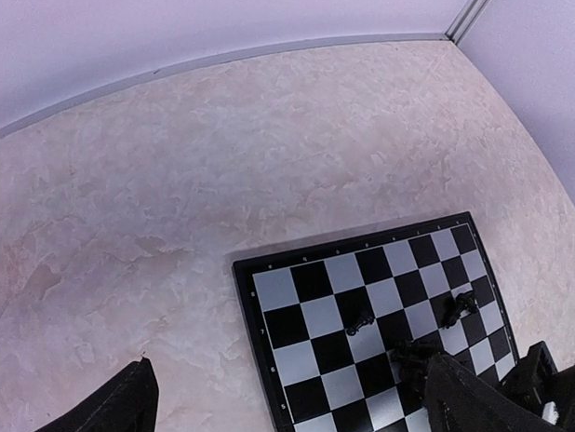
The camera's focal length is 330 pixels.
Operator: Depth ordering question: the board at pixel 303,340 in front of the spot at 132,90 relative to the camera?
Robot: Yep
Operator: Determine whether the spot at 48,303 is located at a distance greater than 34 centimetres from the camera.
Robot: Nope
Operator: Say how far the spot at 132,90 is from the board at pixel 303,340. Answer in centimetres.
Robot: ~32.9 centimetres
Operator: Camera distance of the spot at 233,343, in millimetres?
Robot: ~257 millimetres
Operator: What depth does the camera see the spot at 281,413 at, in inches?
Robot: ~8.9 inches
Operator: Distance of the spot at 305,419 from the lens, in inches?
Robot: ~9.0 inches
